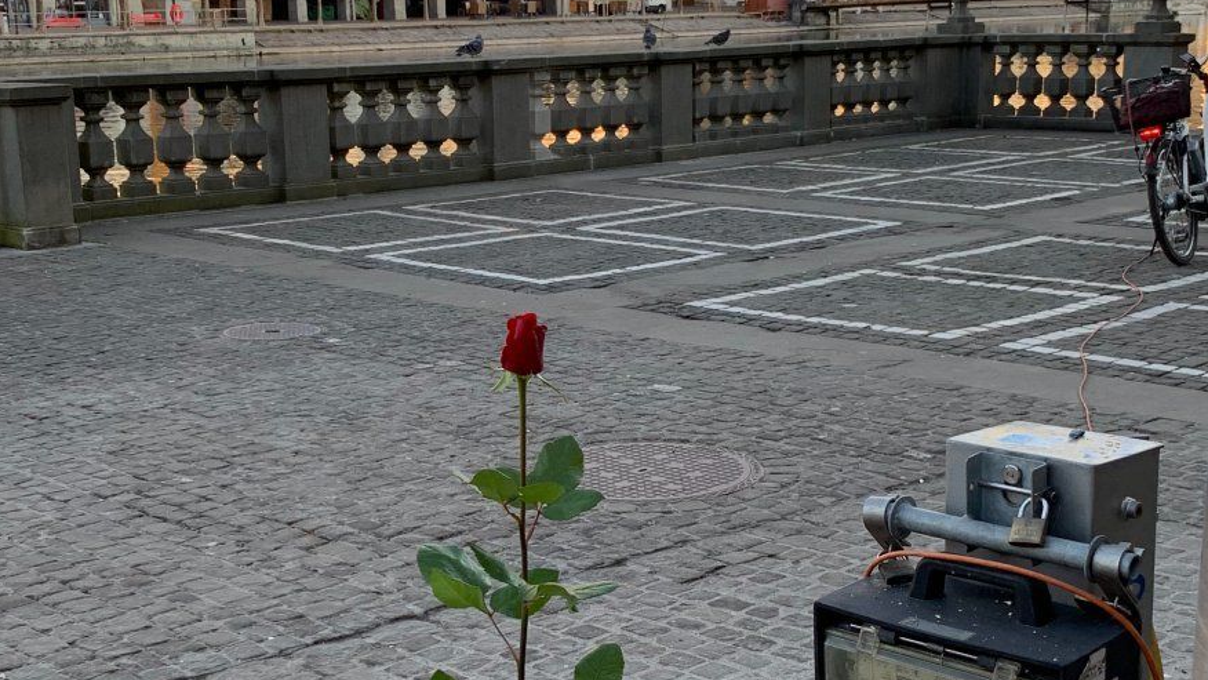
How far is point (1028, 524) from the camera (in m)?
2.46
